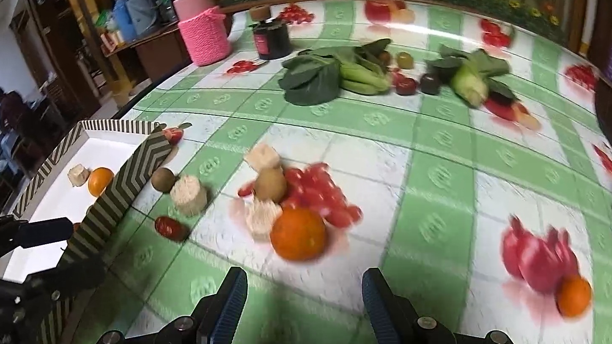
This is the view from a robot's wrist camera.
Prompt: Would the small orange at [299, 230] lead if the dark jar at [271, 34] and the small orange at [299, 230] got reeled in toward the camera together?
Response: yes

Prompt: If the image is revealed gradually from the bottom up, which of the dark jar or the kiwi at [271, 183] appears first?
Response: the kiwi

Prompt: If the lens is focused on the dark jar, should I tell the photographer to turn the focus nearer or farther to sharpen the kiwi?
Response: nearer

